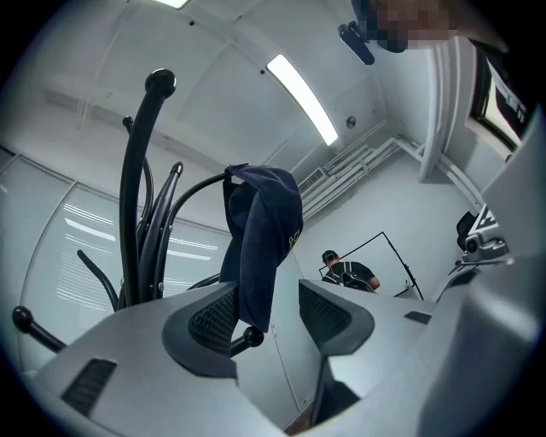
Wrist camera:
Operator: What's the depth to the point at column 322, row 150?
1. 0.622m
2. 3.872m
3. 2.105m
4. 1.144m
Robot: 3.
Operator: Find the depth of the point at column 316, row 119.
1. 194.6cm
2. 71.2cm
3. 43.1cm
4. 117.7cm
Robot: 4.
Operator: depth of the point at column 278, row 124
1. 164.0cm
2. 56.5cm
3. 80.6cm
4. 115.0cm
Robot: 1.
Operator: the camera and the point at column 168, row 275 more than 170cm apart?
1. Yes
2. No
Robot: 2.
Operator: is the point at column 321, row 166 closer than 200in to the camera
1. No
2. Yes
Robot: 2.
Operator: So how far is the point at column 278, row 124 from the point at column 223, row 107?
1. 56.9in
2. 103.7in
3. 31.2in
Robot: 3.
